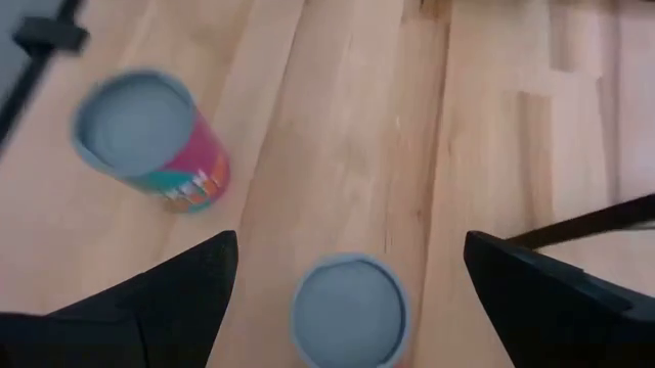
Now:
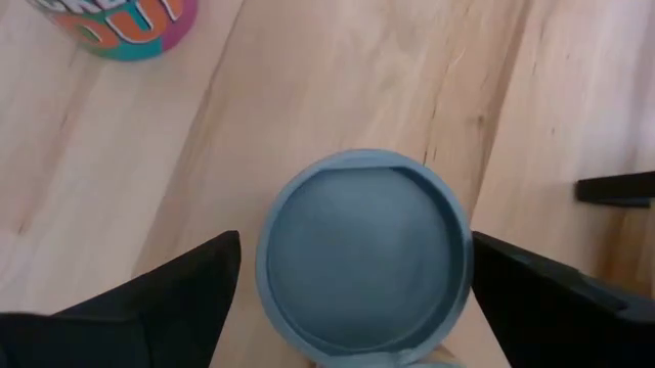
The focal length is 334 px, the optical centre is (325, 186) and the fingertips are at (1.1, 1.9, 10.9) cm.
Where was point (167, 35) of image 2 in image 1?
[214, 195]
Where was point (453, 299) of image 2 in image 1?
[400, 342]
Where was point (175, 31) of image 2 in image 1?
[218, 192]
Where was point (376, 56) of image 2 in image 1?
[343, 184]
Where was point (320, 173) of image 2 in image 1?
[318, 270]
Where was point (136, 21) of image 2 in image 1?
[198, 192]
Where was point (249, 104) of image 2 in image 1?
[267, 228]
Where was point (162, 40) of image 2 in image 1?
[211, 198]
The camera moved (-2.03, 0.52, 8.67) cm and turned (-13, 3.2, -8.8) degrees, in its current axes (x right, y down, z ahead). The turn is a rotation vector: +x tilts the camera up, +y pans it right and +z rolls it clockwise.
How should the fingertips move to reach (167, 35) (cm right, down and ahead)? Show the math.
Same point in image 1: (214, 195)
Lens distortion: small
Without the rotation = (214, 195) rotated by (13, -3.2, 8.8) degrees = (196, 98)
Parallax in y = 98 - 35 = 63 px
Pixels from centre = 98 - 186 = -88 px
Depth = (focal length * move down - pixels from centre * move ahead) / parallax = (334 * 0.52 - (-88) * 8.67) / 63 = (173.68 - (-762.96)) / 63 = 936.64 / 63 = 14.9 cm
Right of the camera = (x - centre x) * depth / focal length = (167 - 325) * 14.9 / 334 = -7.0 cm
Down from the camera = (y - centre y) * depth / focal length = (35 - 186) * 14.9 / 334 = -6.7 cm
From the fingertips = (right, down, depth) - fingertips = (-7.0, -6.7, 14.9) - (1.1, 1.9, 10.9) = (-8.1, -8.6, 4.0) cm
Would closing now pinch that exact spot? no
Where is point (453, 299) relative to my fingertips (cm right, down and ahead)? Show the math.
Same point in image 1: (400, 342)
Lens distortion: small
Without the rotation = (400, 342) rotated by (13, -3.2, 8.8) degrees = (359, 264)
Parallax in x = 359 - 453 = -94 px
Pixels from centre = 359 - 325 = 34 px
Depth = (focal length * move right - pixels from centre * move ahead) / parallax = (334 * (-2.03) - 34 * 8.67) / (-94) = (-678.02 - 294.78) / (-94) = -972.8 / (-94) = 10.3 cm
Right of the camera = (x - centre x) * depth / focal length = (453 - 325) * 10.3 / 334 = 3.9 cm
Down from the camera = (y - centre y) * depth / focal length = (299 - 186) * 10.3 / 334 = 3.5 cm
From the fingertips = (right, down, depth) - fingertips = (3.9, 3.5, 10.3) - (1.1, 1.9, 10.9) = (2.8, 1.6, -0.6) cm
Would closing now pinch that exact spot? maybe
